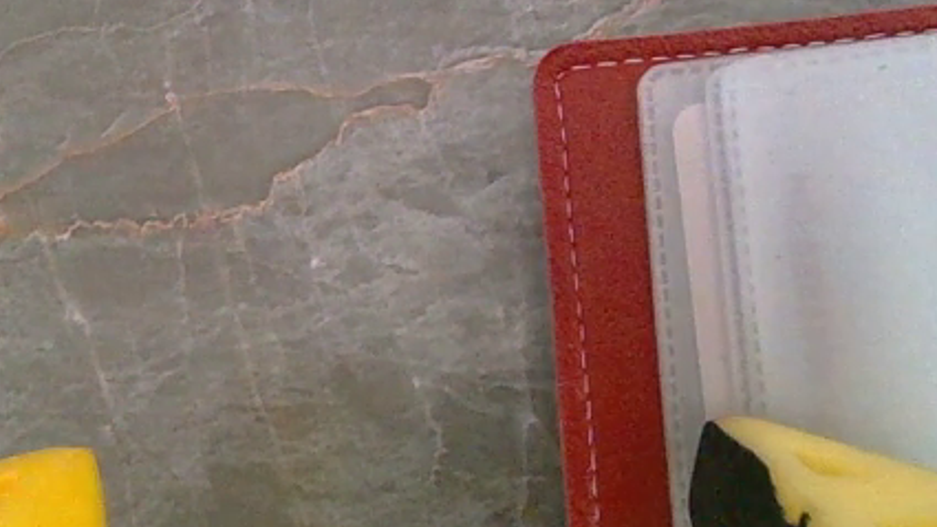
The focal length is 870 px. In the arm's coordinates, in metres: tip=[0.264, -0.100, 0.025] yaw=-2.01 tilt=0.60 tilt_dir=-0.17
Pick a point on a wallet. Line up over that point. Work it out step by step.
Wallet: at (596, 278)
Going straight down, the gripper lands at: (423, 436)
Offset right in the picture ≈ 0.023 m
Offset up in the picture ≈ 0.020 m
Picture right, in the arm's axes = (cos(yaw), sin(yaw)) = (cos(-2.01), sin(-2.01)) = (-0.425, -0.905)
Picture up, in the arm's axes = (-sin(yaw), cos(yaw)) = (0.905, -0.425)
Move = offset right · picture right + offset up · picture up = 0.023 · (-0.425, -0.905) + 0.020 · (0.905, -0.425) = (0.008, -0.029) m
New position = tip + move = (0.264, -0.100) + (0.008, -0.029) = (0.272, -0.129) m
Length of the move = √(0.008² + (-0.029)²) = 0.030 m
Lined up to begin with (within 0.02 m)? 0.030 ≥ 0.02, so no
